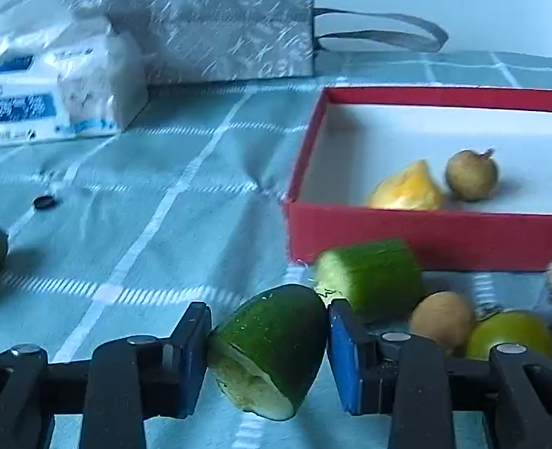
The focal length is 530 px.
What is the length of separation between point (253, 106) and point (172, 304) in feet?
0.881

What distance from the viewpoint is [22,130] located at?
16.88 inches

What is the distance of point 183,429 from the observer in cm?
17.7

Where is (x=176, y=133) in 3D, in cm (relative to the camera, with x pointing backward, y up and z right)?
(-42.5, 7.4, -8.2)

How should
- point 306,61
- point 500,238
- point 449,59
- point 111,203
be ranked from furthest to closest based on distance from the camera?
point 449,59
point 306,61
point 111,203
point 500,238

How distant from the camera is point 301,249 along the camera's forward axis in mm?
253

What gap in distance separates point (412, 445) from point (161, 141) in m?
0.376

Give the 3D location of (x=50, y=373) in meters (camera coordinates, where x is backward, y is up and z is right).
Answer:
(-0.092, -0.029, -0.043)

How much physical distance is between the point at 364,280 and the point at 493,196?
0.465 ft

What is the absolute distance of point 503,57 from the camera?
578mm

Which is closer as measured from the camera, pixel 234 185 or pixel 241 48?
pixel 234 185

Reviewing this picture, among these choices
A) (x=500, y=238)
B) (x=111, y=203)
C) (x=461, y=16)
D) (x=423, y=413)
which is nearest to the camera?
(x=423, y=413)

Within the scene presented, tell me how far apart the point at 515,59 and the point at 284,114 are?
332mm

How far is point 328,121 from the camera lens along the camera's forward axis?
397 millimetres

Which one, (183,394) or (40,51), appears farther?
(40,51)

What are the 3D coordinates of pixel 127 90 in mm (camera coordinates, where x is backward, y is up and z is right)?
(-441, 116, -131)

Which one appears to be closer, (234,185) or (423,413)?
(423,413)

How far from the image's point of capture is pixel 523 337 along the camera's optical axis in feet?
0.537

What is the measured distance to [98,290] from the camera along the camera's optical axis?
0.827ft

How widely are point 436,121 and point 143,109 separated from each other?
270 mm

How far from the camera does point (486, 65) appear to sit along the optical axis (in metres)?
0.558

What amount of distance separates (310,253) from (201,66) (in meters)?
0.323

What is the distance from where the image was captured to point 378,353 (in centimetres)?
10.7
